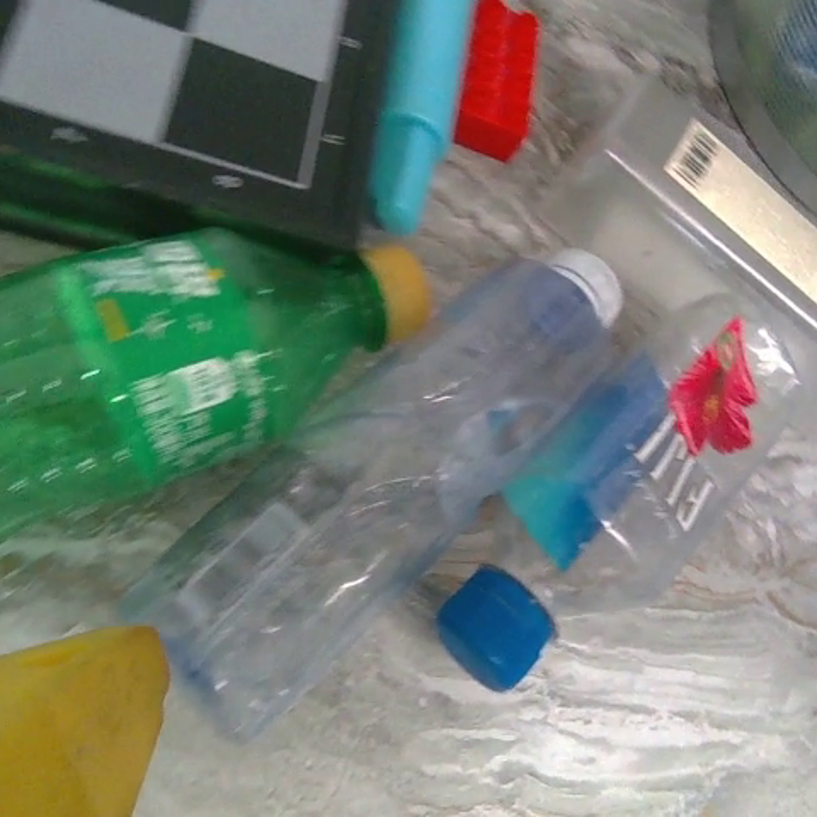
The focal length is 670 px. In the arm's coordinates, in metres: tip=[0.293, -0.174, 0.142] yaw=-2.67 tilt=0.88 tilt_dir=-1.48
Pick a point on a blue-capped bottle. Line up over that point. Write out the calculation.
Blue-capped bottle: pixel (644, 460)
Where the gripper would land: (352, 658)
Offset right in the picture ≈ 0.080 m
Offset up in the picture ≈ 0.055 m
Picture right, in the arm's axes = (cos(yaw), sin(yaw)) = (cos(-2.67), sin(-2.67)) = (-0.891, -0.454)
Picture up, in the arm's axes = (-sin(yaw), cos(yaw)) = (0.454, -0.891)
Move = offset right * picture right + offset up * picture up = 0.080 * (-0.891, -0.454) + 0.055 * (0.454, -0.891) = (-0.046, -0.085) m
New position = tip + move = (0.293, -0.174) + (-0.046, -0.085) = (0.247, -0.259) m
Length of the move = sqrt((-0.046)^2 + (-0.085)^2) = 0.097 m
Lined up already (within 0.02 m)? 0.097 >= 0.02, so no
